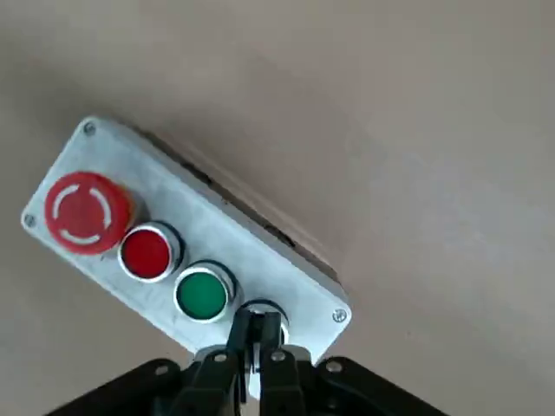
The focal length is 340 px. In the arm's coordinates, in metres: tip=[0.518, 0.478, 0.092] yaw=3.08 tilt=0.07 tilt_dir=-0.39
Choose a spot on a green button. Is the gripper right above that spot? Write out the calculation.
Green button: pixel (204, 293)
Spot straight below the gripper: (274, 276)
Gap right in the picture ≈ -0.026 m
Gap up in the picture ≈ 0.015 m (measured in the arm's xy plane; from this camera angle, the point appears below the landing spot)
Picture right, in the arm's axes = (cos(yaw), sin(yaw)) = (cos(3.08), sin(3.08)) = (-0.998, 0.062)
Picture up, in the arm's axes = (-sin(yaw), cos(yaw)) = (-0.062, -0.998)
Move = gap right * picture right + gap up * picture up = -0.026 * (-0.998, 0.062) + 0.015 * (-0.062, -0.998) = (0.025, -0.017) m
New position = tip + move = (0.518, 0.478) + (0.025, -0.017) = (0.543, 0.461) m
Distance to move = sqrt(0.025^2 + (-0.017)^2) = 0.030 m
Lined up (within 0.02 m)? 0.030 >= 0.02, so no
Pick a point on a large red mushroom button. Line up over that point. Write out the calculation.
Large red mushroom button: pixel (81, 211)
Spot straight below the gripper: (274, 276)
Gap right in the picture ≈ -0.077 m
Gap up in the picture ≈ 0.054 m
Picture right, in the arm's axes = (cos(yaw), sin(yaw)) = (cos(3.08), sin(3.08)) = (-0.998, 0.062)
Picture up, in the arm's axes = (-sin(yaw), cos(yaw)) = (-0.062, -0.998)
Move = gap right * picture right + gap up * picture up = -0.077 * (-0.998, 0.062) + 0.054 * (-0.062, -0.998) = (0.073, -0.059) m
New position = tip + move = (0.518, 0.478) + (0.073, -0.059) = (0.591, 0.419) m
Distance to move = sqrt(0.073^2 + (-0.059)^2) = 0.094 m
Lined up before moving (within 0.02 m)? 0.094 >= 0.02, so no
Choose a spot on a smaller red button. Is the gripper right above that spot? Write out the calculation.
Smaller red button: pixel (147, 253)
Spot straight below the gripper: (274, 276)
Gap right in the picture ≈ -0.052 m
Gap up in the picture ≈ 0.034 m
Picture right, in the arm's axes = (cos(yaw), sin(yaw)) = (cos(3.08), sin(3.08)) = (-0.998, 0.062)
Picture up, in the arm's axes = (-sin(yaw), cos(yaw)) = (-0.062, -0.998)
Move = gap right * picture right + gap up * picture up = -0.052 * (-0.998, 0.062) + 0.034 * (-0.062, -0.998) = (0.050, -0.037) m
New position = tip + move = (0.518, 0.478) + (0.050, -0.037) = (0.568, 0.441) m
Distance to move = sqrt(0.050^2 + (-0.037)^2) = 0.062 m
Lined up (within 0.02 m)? 0.062 >= 0.02, so no
